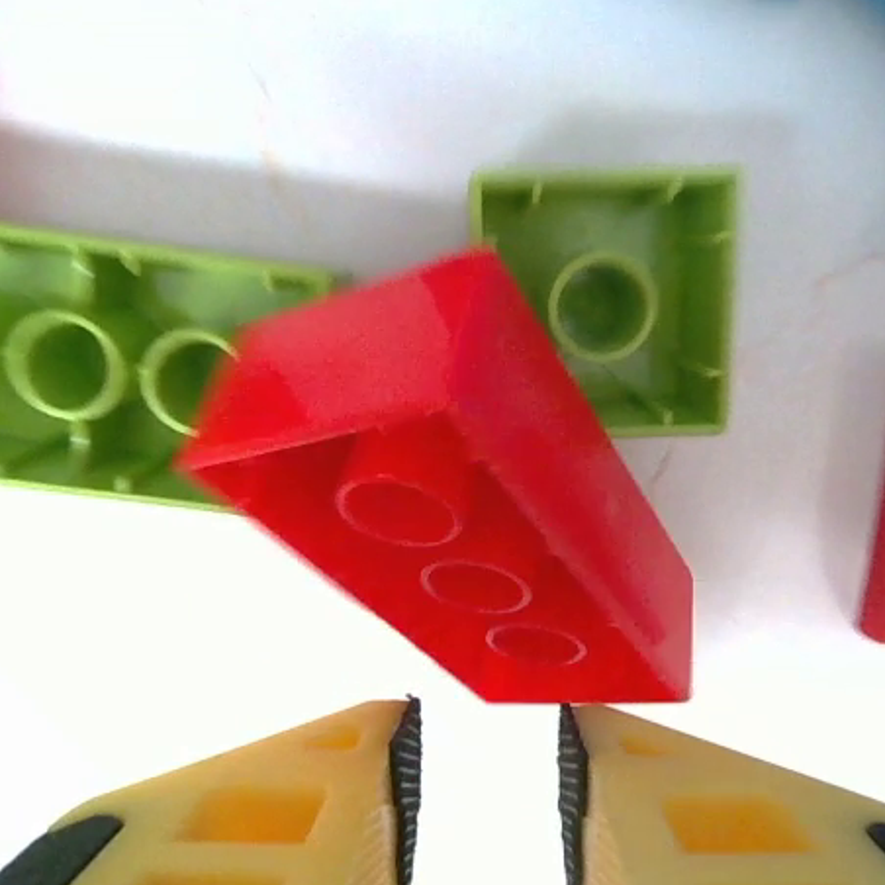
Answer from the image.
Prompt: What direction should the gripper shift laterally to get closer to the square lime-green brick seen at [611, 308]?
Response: right

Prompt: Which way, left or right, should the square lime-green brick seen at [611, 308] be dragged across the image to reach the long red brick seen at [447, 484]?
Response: left

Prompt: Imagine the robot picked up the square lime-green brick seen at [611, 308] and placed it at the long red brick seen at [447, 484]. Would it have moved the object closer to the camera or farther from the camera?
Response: closer

